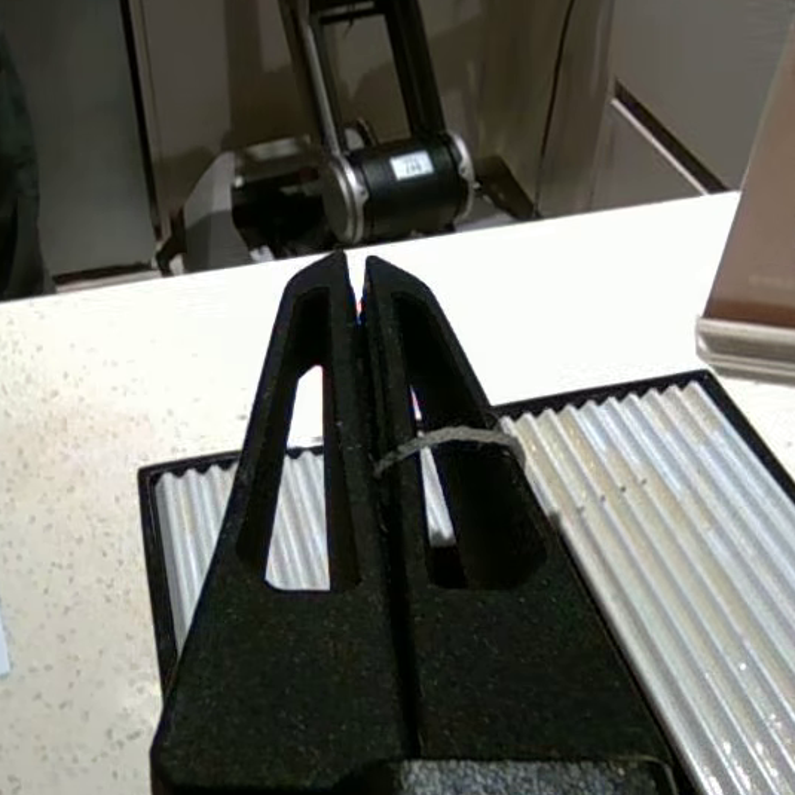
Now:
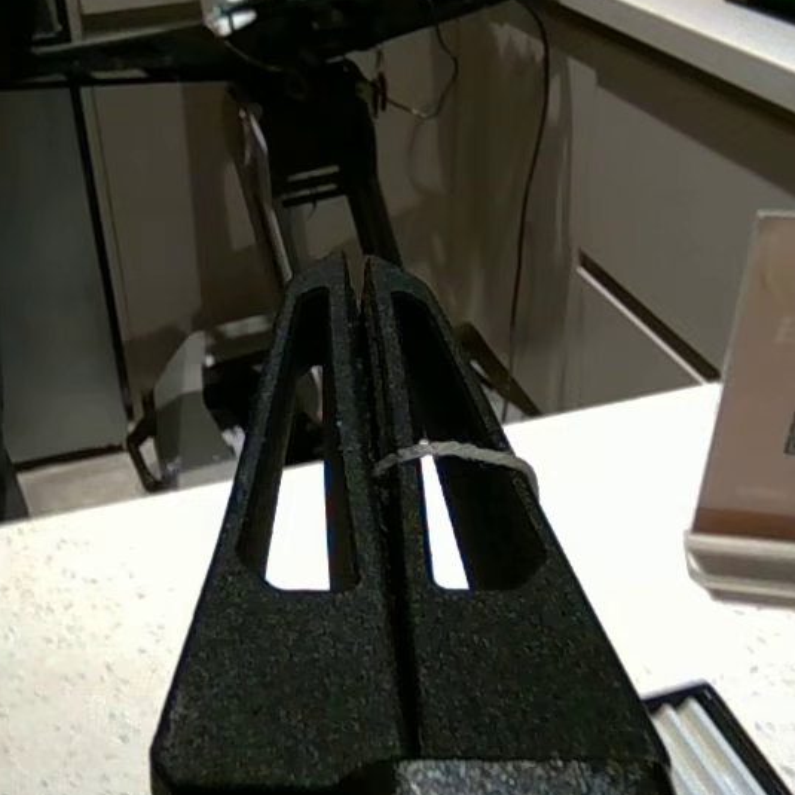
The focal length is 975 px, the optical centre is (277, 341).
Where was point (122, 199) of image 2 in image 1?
[154, 14]
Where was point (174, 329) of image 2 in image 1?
[204, 150]
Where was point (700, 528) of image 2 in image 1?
[711, 314]
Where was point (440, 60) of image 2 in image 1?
out of view
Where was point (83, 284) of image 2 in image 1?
[114, 101]
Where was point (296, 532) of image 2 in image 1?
hidden
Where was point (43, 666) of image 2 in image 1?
[112, 409]
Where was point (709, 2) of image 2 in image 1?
out of view
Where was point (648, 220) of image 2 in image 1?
[689, 50]
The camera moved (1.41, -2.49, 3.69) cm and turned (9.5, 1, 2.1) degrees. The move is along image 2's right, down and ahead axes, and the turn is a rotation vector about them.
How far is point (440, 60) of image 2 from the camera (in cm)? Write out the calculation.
Match in image 1: out of view, so can't triangulate
Depth by eye ≈ 162.0 cm
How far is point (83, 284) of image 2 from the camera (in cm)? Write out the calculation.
Match in image 1: (114, 101)
Lens distortion: small
Without the rotation = (114, 101) rotated by (-9.5, -1, -2.1) degrees = (95, 273)
Disparity in x = 95 − 83 = 12 px
Pixels from centre = 95 − 277 = -182 px
Depth = (focal length × move right − pixels from centre × move ahead) ÷ disparity = (975 × 1.41 − (-182) × 3.69) ÷ 12 = (1374.75 − (-671.58)) ÷ 12 = 2046.33 ÷ 12 = 170.5 cm
